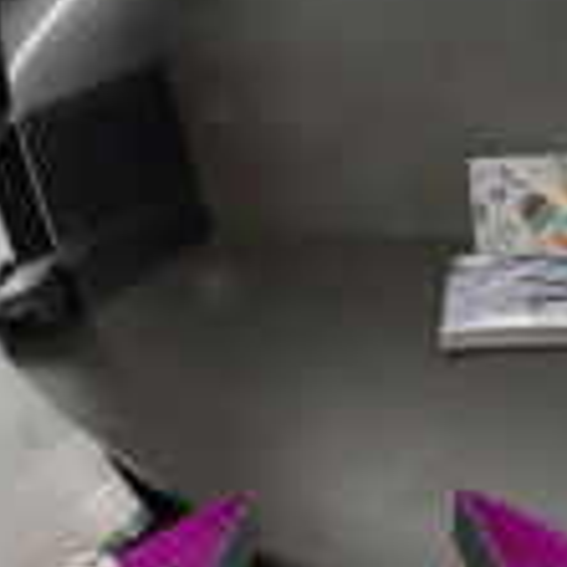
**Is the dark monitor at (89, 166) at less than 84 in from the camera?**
yes

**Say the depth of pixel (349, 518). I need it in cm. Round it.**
29 cm

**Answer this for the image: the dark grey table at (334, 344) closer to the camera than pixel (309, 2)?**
yes

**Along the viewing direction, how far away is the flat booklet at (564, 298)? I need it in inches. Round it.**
18 in

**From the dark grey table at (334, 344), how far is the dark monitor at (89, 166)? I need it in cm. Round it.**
69 cm

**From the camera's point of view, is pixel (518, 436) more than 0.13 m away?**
yes

